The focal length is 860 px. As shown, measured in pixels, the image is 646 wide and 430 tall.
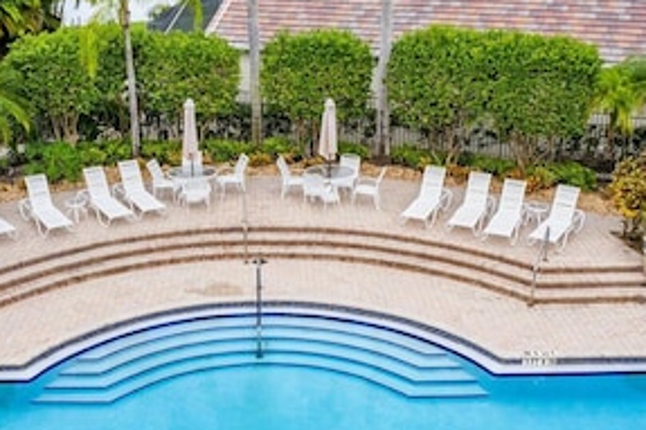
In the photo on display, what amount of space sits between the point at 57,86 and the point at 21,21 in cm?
573

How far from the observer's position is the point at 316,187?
19222 mm

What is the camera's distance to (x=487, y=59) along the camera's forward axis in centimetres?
2025

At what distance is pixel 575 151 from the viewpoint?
22.3 meters

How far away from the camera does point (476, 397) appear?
13984 millimetres

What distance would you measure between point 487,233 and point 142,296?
7039mm

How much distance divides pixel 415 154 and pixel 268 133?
4.15 meters

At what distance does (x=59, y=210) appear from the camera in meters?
18.9

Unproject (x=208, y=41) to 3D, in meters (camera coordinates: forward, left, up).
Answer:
(21.45, 2.90, 4.35)

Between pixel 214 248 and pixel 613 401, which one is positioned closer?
pixel 613 401

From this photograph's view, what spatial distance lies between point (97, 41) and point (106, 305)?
7.79 metres

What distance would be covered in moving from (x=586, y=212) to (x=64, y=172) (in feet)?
39.9

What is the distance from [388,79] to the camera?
21.3 m

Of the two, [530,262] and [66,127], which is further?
[66,127]

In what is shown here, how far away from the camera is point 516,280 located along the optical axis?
54.8 ft

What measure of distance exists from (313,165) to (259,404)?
29.7ft

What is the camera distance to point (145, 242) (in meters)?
17.7

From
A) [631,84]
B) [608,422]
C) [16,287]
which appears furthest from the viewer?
[631,84]

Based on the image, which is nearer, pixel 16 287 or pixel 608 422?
pixel 608 422

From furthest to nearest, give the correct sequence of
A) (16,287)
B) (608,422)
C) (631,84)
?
1. (631,84)
2. (16,287)
3. (608,422)

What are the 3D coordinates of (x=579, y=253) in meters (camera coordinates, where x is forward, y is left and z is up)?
(17.36, -4.99, -0.74)

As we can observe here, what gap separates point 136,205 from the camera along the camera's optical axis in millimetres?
18725

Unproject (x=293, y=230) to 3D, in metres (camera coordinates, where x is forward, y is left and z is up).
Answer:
(18.20, 0.64, -0.33)
